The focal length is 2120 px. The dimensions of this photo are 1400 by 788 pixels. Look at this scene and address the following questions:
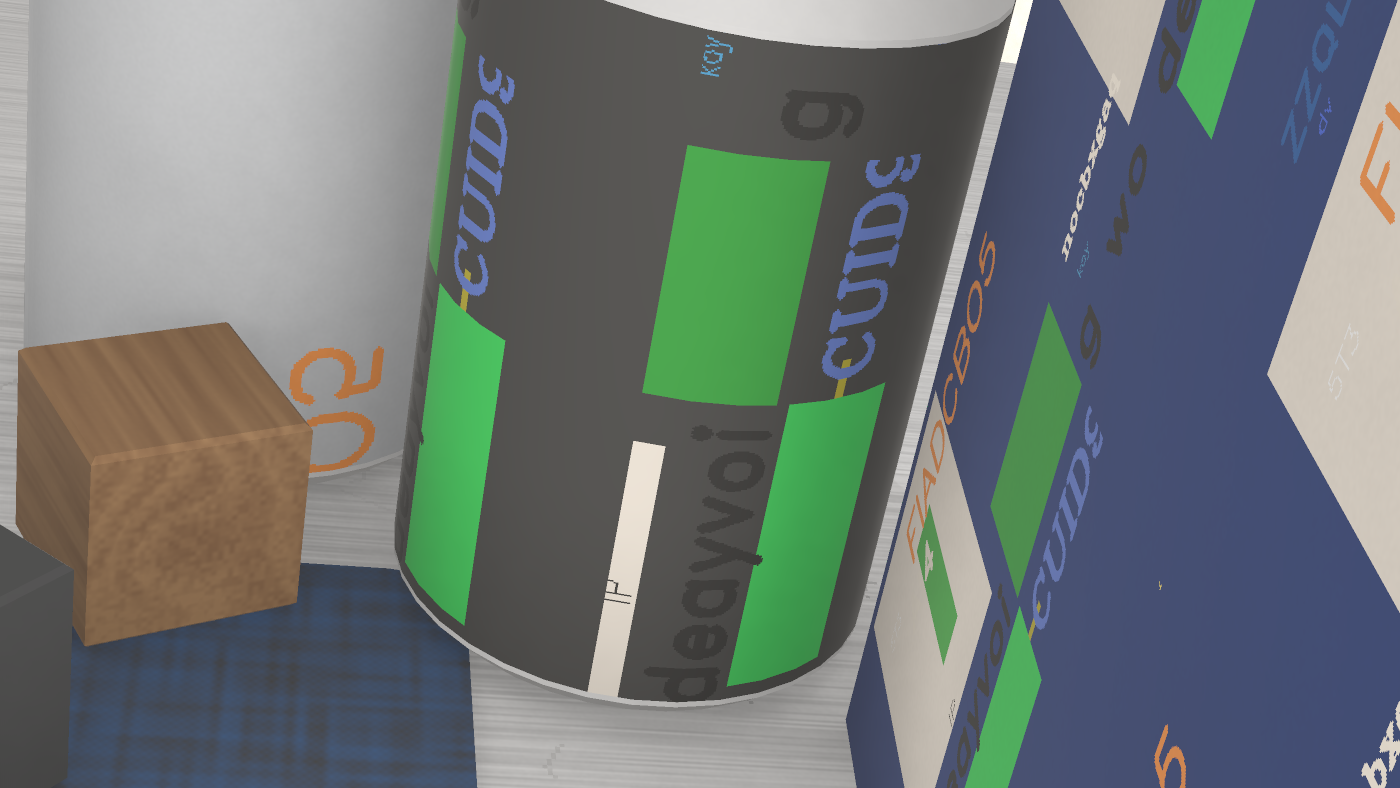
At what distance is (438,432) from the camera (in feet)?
0.982

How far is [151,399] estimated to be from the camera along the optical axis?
298 mm

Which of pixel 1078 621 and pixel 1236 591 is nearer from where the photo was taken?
pixel 1236 591

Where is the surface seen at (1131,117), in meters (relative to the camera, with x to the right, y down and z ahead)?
(0.044, -0.028, 0.215)

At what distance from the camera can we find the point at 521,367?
0.282 metres

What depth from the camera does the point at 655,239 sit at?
10.48 inches

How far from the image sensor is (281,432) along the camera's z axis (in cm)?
29.7

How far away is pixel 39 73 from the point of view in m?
0.321

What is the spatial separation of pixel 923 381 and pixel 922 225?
137mm

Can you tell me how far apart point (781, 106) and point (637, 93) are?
0.018m

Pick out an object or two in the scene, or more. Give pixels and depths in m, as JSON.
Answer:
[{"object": "cube", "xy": [161, 478], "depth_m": 0.290}]

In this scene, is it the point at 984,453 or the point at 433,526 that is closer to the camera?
the point at 984,453

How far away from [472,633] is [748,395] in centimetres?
5.9

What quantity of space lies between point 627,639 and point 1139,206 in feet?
0.377

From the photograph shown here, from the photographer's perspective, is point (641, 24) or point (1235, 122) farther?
point (641, 24)

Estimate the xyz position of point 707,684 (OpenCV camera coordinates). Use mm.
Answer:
(1, 41, 302)

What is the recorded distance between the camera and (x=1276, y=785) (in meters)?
0.159

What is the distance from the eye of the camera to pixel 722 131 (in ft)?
0.848
